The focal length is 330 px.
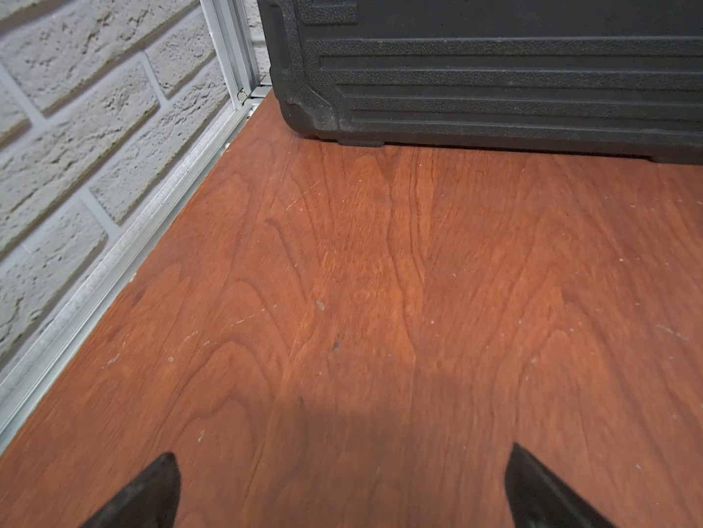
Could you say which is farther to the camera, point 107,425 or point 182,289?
point 182,289

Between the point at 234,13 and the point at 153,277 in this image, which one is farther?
the point at 234,13

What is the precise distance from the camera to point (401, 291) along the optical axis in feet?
0.651

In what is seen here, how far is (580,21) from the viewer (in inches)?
7.46

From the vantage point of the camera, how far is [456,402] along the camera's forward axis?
15.8 centimetres

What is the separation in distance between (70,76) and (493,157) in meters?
0.315

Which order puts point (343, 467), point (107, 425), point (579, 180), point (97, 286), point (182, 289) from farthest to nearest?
point (97, 286) > point (579, 180) > point (182, 289) > point (107, 425) > point (343, 467)

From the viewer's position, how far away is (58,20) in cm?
22.2

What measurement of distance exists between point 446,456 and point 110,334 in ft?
0.666

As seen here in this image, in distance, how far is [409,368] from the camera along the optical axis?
0.170 m

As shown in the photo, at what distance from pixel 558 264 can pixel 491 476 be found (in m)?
0.121

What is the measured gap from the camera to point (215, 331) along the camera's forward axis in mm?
195

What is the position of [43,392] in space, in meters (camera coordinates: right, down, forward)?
(-0.209, 0.082, 0.220)

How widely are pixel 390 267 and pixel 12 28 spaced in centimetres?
26.5

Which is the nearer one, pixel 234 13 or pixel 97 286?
pixel 97 286

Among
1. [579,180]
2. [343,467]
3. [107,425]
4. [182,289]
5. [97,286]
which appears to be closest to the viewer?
[343,467]

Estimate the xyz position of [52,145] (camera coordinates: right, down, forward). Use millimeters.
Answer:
(-207, -77, 228)

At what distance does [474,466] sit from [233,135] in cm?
36.3

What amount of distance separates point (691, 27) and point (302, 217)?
243mm

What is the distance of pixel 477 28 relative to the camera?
0.202m

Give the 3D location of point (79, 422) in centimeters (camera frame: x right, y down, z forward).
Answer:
(-14.4, 7.8, 17.1)

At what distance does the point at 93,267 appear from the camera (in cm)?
26.5

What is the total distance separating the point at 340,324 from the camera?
189mm
